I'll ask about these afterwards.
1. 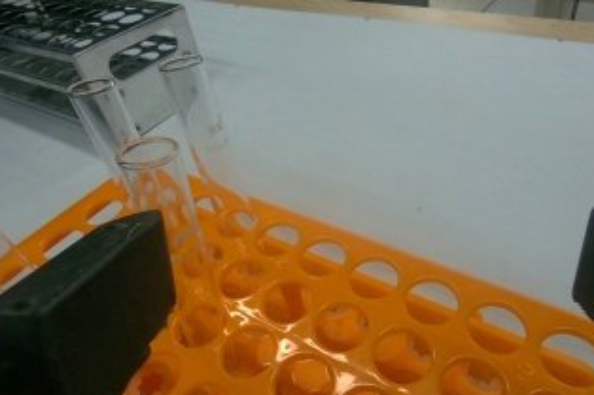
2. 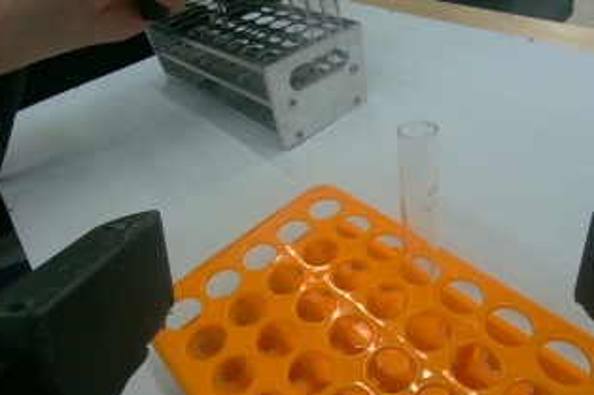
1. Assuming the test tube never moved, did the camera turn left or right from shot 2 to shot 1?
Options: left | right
right
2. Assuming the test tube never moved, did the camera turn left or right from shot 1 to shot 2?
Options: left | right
left
